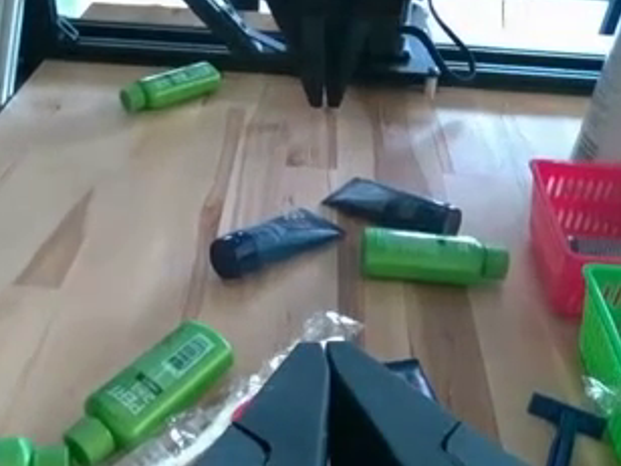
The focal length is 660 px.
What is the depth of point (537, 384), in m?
0.379
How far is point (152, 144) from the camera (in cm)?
57.0
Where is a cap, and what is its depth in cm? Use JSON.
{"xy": [89, 440], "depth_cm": 31.3}
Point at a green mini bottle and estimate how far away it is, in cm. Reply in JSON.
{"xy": [166, 89], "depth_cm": 61.2}
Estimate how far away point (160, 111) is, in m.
0.617
